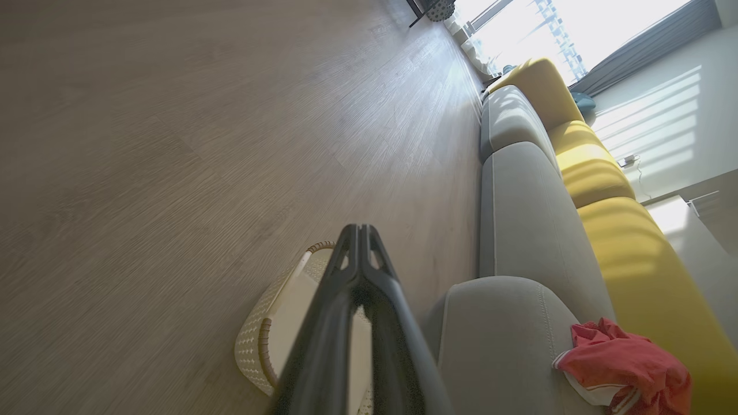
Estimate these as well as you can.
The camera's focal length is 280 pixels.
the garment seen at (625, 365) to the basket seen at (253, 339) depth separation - 6 cm.
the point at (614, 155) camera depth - 227 cm.
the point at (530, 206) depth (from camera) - 116 cm.
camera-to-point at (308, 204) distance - 68 cm.
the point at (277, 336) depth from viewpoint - 45 cm.
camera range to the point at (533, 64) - 247 cm.
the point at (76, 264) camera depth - 35 cm.
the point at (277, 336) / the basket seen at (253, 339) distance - 10 cm.
